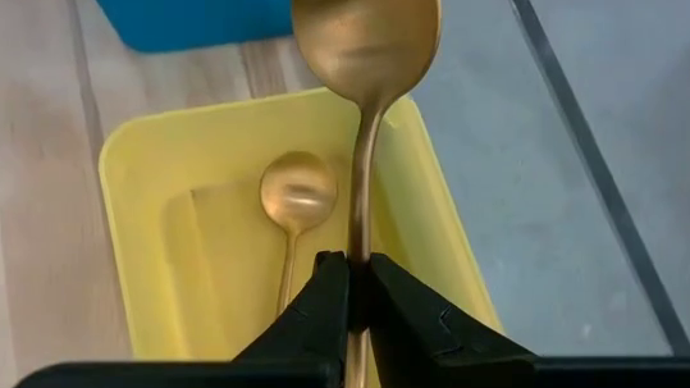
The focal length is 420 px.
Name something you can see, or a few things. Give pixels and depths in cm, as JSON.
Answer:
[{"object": "yellow bin", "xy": [129, 168], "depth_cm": 16.0}, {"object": "gold spoon", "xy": [366, 35], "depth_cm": 10.4}]

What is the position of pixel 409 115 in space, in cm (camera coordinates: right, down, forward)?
(2.8, -3.4, 18.5)

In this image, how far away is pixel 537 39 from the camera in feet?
4.911

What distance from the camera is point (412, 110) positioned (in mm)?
184

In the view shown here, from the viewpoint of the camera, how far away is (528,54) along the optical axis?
1.463 m

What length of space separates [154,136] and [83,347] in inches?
4.05

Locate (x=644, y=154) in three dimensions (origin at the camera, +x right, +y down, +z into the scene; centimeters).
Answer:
(100.6, -13.2, 143.8)

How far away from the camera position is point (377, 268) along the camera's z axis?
0.095 m

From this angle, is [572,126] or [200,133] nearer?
[200,133]

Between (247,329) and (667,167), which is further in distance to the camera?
(667,167)

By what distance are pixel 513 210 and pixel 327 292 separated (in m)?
1.270

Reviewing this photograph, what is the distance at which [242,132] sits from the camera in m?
0.181

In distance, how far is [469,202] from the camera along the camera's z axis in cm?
121.8

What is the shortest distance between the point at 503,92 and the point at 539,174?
0.292 meters

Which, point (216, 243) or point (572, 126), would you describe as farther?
point (572, 126)

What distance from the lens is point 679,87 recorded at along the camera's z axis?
5.189 ft

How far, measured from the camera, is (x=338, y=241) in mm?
214

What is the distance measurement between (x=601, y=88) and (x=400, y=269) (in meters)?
1.692
